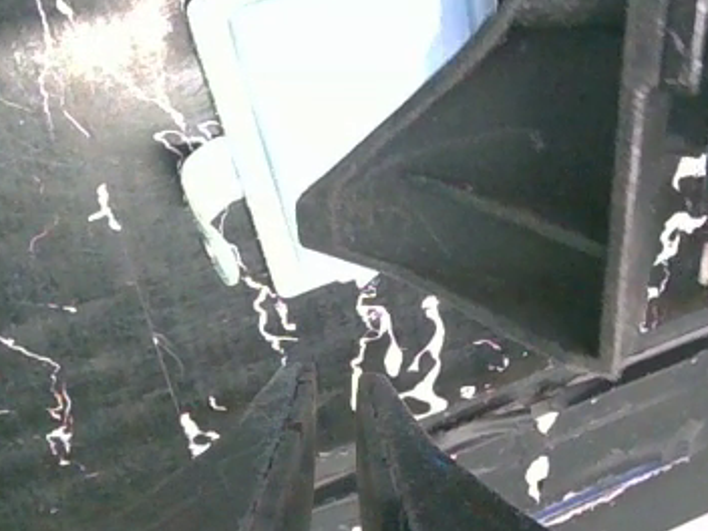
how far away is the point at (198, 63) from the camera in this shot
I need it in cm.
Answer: It's roughly 24.8 centimeters from the lens.
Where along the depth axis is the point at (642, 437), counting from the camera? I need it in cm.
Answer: The camera is 42.1 centimeters from the point at (642, 437).
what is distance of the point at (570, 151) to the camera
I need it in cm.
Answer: Close to 15.2 centimeters.
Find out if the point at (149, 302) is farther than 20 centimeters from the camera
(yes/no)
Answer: yes
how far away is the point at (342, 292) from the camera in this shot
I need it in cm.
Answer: I'd say 30.9 centimeters.
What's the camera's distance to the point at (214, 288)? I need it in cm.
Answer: Maybe 28.9 centimeters.
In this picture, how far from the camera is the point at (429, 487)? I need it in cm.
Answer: Its depth is about 9.1 centimeters.
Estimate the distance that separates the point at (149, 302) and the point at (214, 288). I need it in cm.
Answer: I get 2.1 centimeters.
